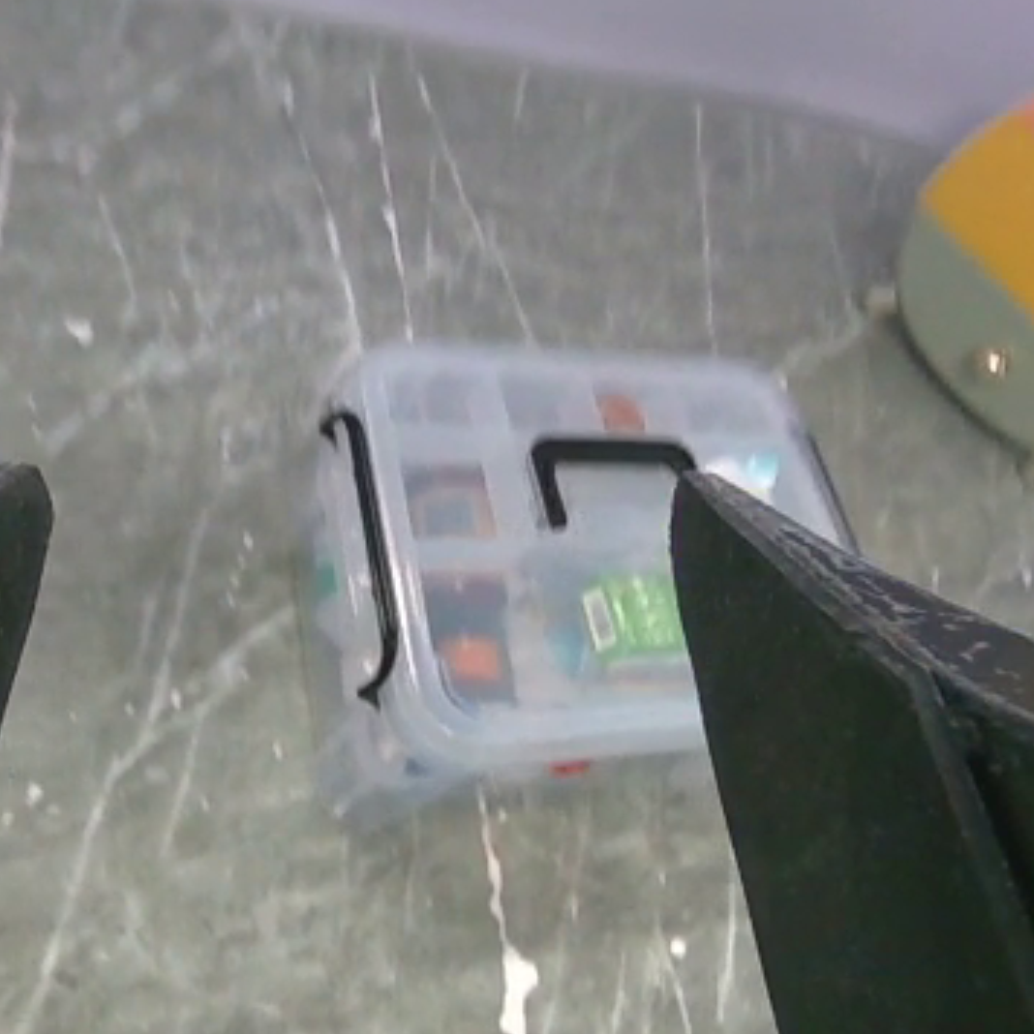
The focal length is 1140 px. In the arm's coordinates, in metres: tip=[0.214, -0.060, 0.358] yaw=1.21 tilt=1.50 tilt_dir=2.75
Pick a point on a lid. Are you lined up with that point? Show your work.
Lid: pixel (515, 466)
Spot straight below the gripper: (62, 927)
Error right in the image: about 0.132 m
Error up in the image: about 0.155 m
Image right, in the arm's axes = (cos(yaw), sin(yaw)) = (cos(1.21), sin(1.21)) = (0.353, 0.936)
Image up, in the arm's axes = (-sin(yaw), cos(yaw)) = (-0.936, 0.353)
Move = error right * image right + error up * image up = 0.132 * (0.353, 0.936) + 0.155 * (-0.936, 0.353) = (-0.098, 0.178) m
Goal = tip + move = (0.214, -0.060) + (-0.098, 0.178) = (0.116, 0.118) m
Length of the move = sqrt((-0.098)^2 + 0.178^2) = 0.203 m
Lined up (within 0.02 m)? 0.203 >= 0.02, so no
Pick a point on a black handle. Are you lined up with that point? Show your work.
Black handle: pixel (652, 451)
Spot straight below the gripper: (62, 927)
Error right in the image: about 0.194 m
Error up in the image: about 0.175 m
Image right, in the arm's axes = (cos(yaw), sin(yaw)) = (cos(1.21), sin(1.21)) = (0.353, 0.936)
Image up, in the arm's axes = (-sin(yaw), cos(yaw)) = (-0.936, 0.353)
Move = error right * image right + error up * image up = 0.194 * (0.353, 0.936) + 0.175 * (-0.936, 0.353) = (-0.095, 0.243) m
Goal = tip + move = (0.214, -0.060) + (-0.095, 0.243) = (0.119, 0.183) m
Length of the move = sqrt((-0.095)^2 + 0.243^2) = 0.261 m
Lined up (within 0.02 m)? 0.261 >= 0.02, so no
